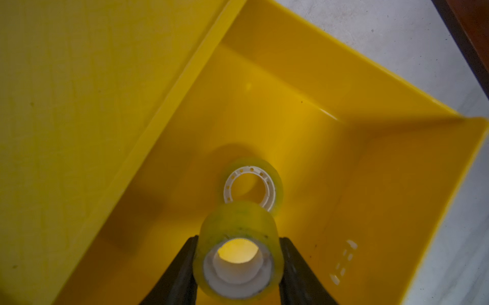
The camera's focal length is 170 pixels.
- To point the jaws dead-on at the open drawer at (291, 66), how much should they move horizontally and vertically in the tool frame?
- The alignment correction needed for the open drawer at (291, 66) in the gripper frame is 3.5 cm right and 8.3 cm up.
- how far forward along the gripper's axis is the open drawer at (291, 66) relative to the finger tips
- 6.8 cm.
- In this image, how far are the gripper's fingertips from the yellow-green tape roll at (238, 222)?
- The yellow-green tape roll at (238, 222) is 2.9 cm away.
